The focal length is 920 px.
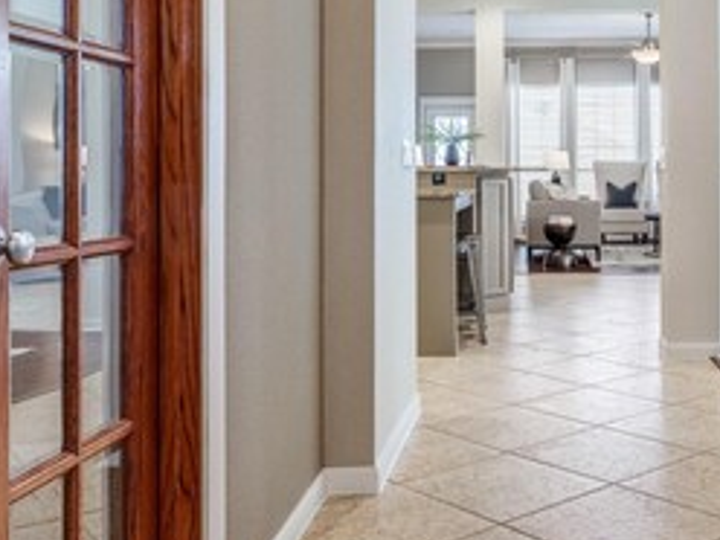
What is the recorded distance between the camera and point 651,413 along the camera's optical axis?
3.59 meters

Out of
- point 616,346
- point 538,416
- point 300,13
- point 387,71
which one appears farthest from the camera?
point 616,346

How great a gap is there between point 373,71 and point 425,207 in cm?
189

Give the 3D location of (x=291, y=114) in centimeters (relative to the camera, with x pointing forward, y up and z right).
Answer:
(241, 41, -17)

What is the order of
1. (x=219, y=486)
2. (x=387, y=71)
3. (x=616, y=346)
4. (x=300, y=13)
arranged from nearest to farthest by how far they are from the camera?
1. (x=219, y=486)
2. (x=300, y=13)
3. (x=387, y=71)
4. (x=616, y=346)

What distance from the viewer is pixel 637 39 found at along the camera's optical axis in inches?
459

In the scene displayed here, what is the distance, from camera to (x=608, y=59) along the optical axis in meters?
12.1

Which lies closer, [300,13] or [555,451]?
[300,13]

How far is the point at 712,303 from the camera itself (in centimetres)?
455

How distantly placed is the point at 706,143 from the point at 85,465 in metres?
3.73

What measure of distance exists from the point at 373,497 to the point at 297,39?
1.34m

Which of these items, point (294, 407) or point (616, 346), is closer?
point (294, 407)

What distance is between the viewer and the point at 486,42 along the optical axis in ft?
27.8

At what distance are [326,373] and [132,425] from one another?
1.09 meters

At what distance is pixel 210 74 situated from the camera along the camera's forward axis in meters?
1.79

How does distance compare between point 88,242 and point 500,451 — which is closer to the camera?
point 88,242

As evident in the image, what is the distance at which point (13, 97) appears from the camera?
140cm

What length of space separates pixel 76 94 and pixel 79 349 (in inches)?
16.2

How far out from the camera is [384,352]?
9.86 ft

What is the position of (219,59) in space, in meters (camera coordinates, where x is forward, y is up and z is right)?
(1.82, 0.41, -0.26)

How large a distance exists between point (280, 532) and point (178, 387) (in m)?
0.73

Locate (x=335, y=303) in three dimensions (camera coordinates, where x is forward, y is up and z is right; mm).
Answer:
(2769, -91, -58)

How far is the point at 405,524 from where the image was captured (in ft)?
8.57
